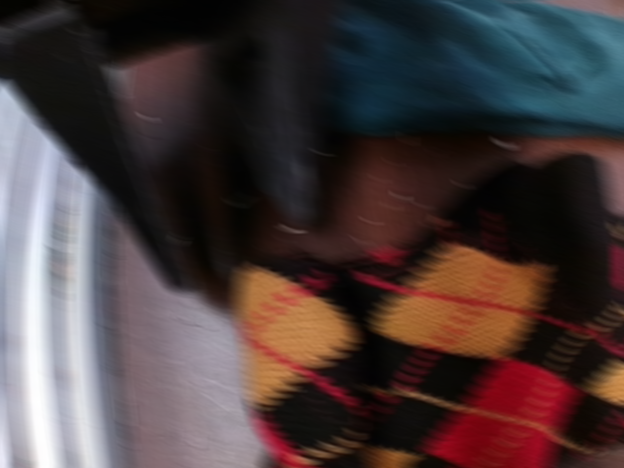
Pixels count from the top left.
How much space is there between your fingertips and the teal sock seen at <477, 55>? 15.4 centimetres
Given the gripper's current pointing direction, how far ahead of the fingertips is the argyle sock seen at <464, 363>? 1.6 centimetres
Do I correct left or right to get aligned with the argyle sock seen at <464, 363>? Right
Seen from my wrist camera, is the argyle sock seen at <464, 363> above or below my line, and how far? 2.1 centimetres up
